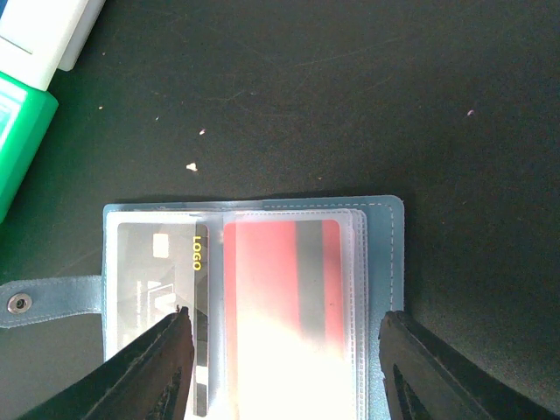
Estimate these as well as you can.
[INFO] measured distance point (297, 360) to the card holder at pixel (376, 263): 1.9 inches.
[INFO] the black credit card at pixel (158, 272) depth value: 6.3 inches.
[INFO] lens-to-point (135, 234) distance: 6.5 inches.
